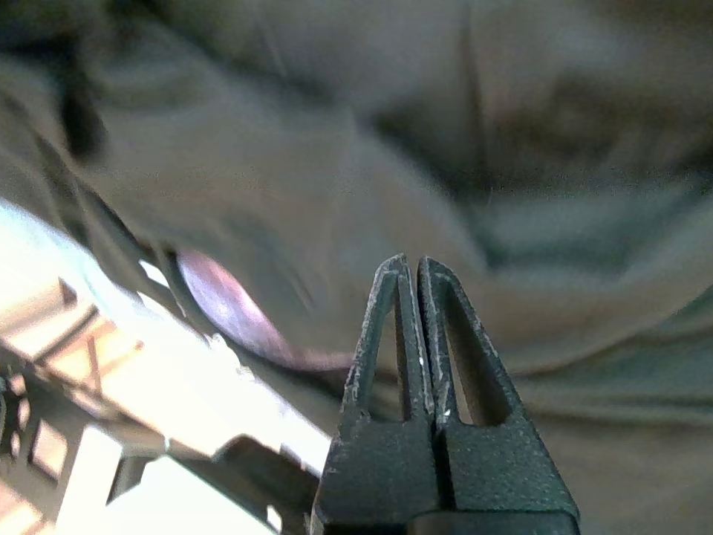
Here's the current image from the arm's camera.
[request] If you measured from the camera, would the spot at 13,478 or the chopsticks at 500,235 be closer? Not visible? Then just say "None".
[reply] None
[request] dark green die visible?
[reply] No
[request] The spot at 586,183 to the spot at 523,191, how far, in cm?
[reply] 1.8
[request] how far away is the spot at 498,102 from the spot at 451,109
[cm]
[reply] 1.6
